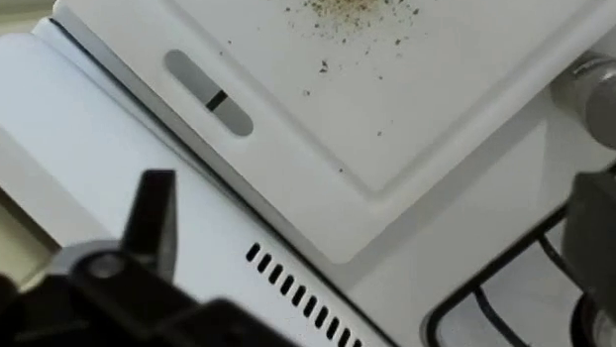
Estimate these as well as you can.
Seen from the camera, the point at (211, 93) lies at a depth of 46.8 centimetres.
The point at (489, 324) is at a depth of 54.9 centimetres.
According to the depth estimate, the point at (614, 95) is 39.7 centimetres from the camera.
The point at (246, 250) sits 50.2 centimetres from the camera.
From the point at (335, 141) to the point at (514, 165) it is 12.6 centimetres.
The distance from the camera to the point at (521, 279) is 53.9 centimetres.
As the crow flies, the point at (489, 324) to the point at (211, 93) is 26.3 centimetres.
